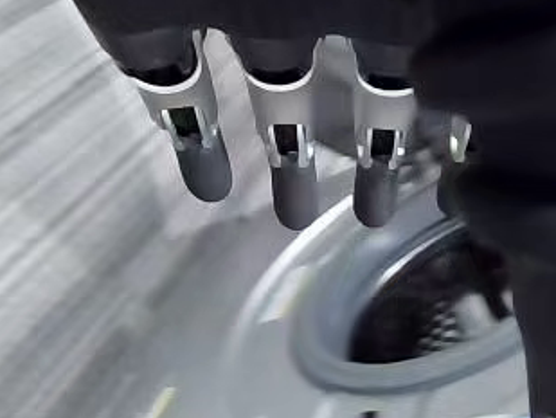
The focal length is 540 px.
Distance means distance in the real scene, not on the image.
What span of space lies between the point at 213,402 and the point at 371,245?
0.259 metres

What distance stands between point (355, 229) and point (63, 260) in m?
0.348

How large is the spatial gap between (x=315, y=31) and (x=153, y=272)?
0.723m

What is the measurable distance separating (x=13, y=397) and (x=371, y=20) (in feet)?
2.163

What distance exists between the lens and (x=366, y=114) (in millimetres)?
147

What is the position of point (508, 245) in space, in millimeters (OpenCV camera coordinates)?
(28, 4, 62)

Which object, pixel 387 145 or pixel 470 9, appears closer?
pixel 470 9

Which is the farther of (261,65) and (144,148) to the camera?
(144,148)

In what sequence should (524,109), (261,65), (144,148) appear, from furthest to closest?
(144,148) > (261,65) > (524,109)

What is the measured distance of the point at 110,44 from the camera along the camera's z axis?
124mm

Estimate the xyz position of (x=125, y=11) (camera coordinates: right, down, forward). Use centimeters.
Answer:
(-2.3, -3.1, 10.0)

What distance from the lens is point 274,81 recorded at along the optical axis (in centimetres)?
14.8

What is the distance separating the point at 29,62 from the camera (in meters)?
0.771

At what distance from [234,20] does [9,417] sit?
64.2 centimetres

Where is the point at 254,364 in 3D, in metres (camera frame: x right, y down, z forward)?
(-0.025, 0.165, 0.579)

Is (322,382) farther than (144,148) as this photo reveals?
No

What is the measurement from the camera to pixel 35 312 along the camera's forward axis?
67.2cm

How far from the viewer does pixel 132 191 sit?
31.67 inches

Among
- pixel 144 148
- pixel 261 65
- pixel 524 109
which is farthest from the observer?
pixel 144 148

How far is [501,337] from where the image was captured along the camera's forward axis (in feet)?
1.169

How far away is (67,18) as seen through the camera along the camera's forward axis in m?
0.826

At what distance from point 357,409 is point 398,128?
0.310m

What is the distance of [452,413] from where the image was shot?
33.2cm
